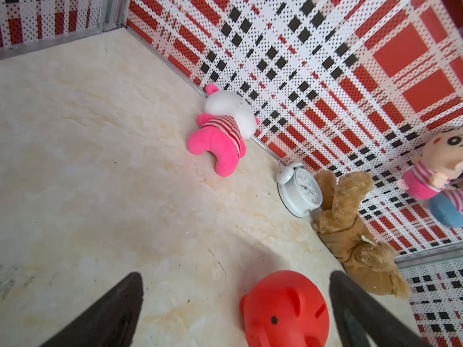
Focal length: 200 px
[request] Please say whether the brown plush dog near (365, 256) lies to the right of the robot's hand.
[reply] Yes.
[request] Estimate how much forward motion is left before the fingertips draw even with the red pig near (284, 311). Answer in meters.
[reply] 0.075 meters.
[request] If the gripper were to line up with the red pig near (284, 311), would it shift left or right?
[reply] Right.
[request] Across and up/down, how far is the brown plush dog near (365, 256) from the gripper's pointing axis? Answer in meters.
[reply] 0.279 meters right, 0.248 meters down.
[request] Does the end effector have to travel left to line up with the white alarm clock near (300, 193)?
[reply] No.
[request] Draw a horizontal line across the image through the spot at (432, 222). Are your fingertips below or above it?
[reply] Below.
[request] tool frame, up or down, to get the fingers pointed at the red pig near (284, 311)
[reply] Down.
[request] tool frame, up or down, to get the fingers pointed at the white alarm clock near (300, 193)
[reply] Down.
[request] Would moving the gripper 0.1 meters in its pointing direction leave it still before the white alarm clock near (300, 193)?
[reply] Yes.
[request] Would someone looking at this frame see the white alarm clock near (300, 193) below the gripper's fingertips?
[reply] No.
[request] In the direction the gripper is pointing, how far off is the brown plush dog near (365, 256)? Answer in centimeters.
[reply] 23.1 centimeters.
